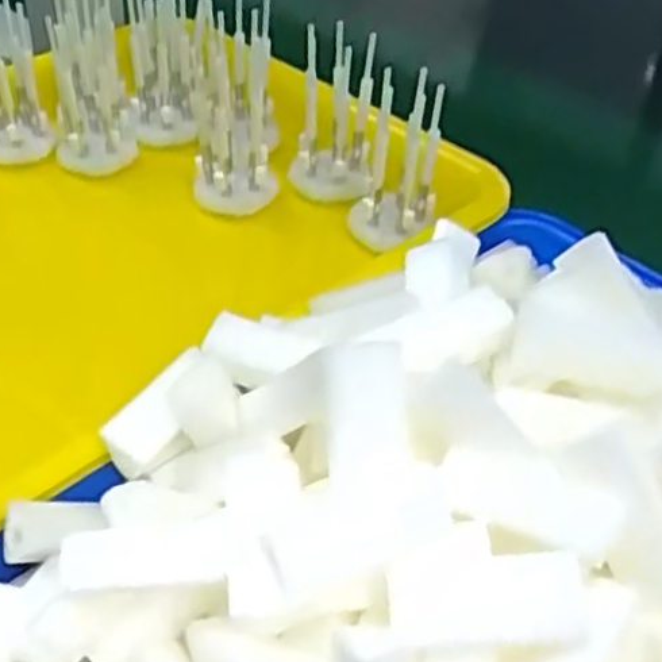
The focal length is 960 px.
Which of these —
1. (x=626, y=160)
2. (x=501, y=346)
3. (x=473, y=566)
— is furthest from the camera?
(x=626, y=160)

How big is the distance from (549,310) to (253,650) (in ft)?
0.427

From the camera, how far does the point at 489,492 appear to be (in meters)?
0.252

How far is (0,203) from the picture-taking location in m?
0.476

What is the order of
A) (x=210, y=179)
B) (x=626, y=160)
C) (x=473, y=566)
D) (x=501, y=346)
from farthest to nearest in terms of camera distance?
(x=626, y=160)
(x=210, y=179)
(x=501, y=346)
(x=473, y=566)

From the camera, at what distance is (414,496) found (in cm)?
24.8

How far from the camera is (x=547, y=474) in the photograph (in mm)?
254

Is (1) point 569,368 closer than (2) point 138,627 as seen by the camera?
No

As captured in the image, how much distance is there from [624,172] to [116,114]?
1.201 meters

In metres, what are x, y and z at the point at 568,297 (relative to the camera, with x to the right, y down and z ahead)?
(0.070, -0.010, 0.290)

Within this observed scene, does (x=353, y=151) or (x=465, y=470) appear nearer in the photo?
(x=465, y=470)

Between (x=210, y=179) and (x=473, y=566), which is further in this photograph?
(x=210, y=179)

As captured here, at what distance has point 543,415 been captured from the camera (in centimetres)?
27.8

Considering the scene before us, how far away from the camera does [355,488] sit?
0.250m

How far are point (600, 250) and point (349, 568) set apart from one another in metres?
0.132

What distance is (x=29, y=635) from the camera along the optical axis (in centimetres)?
23.9

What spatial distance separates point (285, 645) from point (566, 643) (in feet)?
0.219

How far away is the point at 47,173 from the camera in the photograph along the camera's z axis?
0.471 meters

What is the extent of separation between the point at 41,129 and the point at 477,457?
312 millimetres

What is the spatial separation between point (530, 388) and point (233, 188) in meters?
0.206

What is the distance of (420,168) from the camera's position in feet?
1.376

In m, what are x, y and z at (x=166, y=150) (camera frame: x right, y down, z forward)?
(-0.082, -0.091, 0.481)

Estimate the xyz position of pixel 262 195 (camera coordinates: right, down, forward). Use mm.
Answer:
(-32, -63, 444)
